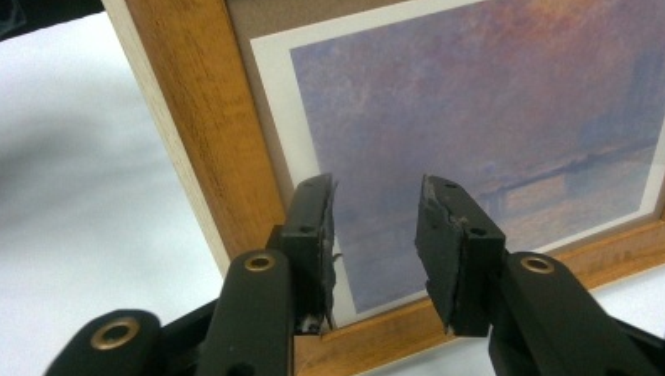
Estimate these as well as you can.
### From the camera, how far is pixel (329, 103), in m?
0.098 meters

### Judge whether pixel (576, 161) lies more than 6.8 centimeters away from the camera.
yes

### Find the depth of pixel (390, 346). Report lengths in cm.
17.3 centimeters

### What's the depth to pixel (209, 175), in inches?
3.7 inches

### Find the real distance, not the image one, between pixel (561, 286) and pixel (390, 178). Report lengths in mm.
71 millimeters

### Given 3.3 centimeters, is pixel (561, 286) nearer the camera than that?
no

